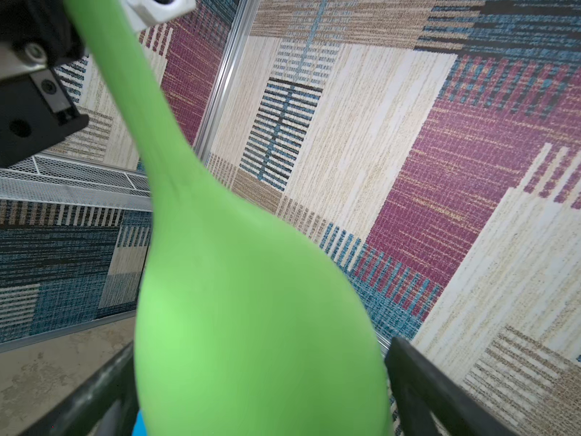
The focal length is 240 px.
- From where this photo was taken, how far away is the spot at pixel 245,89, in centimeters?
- 62 cm
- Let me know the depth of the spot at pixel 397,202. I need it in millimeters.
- 432 mm
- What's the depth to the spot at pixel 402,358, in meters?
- 0.09 m
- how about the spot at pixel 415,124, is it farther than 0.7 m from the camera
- No
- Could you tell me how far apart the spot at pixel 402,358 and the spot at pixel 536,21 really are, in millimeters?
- 469 mm
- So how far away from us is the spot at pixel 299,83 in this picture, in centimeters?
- 54 cm
